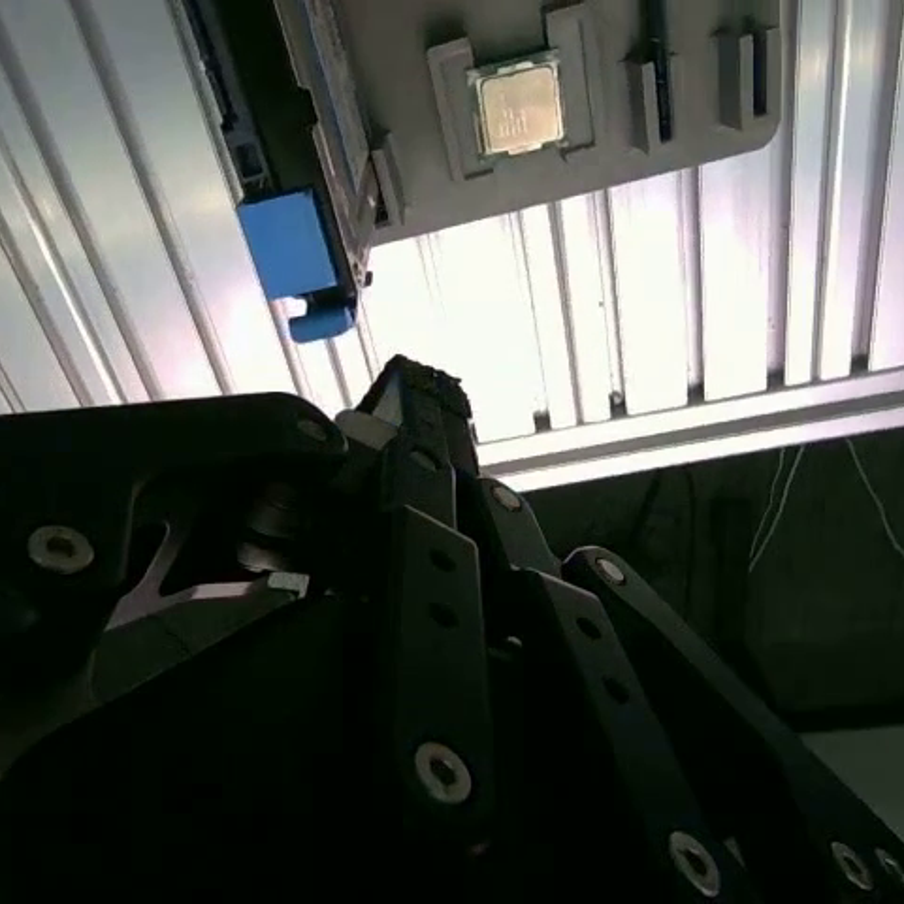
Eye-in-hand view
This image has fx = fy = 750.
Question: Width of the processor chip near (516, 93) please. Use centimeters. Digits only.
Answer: 3.3

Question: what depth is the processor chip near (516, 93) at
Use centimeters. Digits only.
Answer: 30.0

